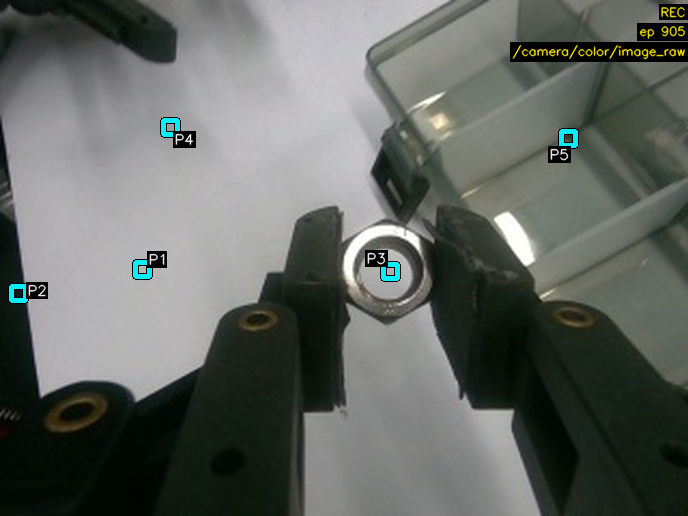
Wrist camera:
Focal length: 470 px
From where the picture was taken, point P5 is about 17.9 cm away.
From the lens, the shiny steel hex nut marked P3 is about 18.2 cm away.
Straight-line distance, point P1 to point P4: 7.7 cm.
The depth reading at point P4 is 24.3 cm.
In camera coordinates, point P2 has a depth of 27.2 cm.
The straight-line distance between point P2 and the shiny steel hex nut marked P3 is 22.5 cm.
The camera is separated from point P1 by 21.8 cm.
